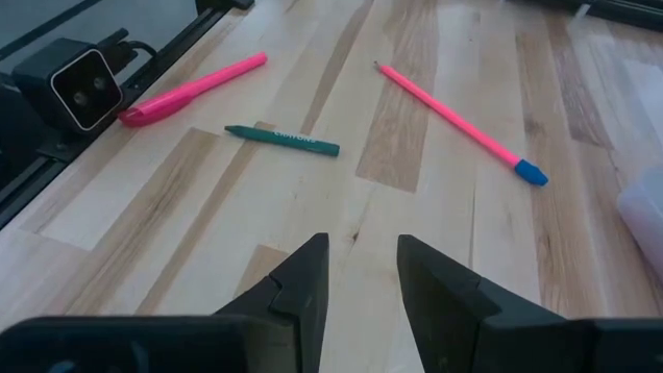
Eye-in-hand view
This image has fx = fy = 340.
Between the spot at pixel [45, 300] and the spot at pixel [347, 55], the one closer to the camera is the spot at pixel [45, 300].
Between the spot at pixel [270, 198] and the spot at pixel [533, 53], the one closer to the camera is the spot at pixel [270, 198].
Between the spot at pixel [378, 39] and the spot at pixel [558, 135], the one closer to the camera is the spot at pixel [558, 135].
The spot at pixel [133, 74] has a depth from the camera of 0.280 meters.
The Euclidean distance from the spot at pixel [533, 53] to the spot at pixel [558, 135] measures 0.141 meters.
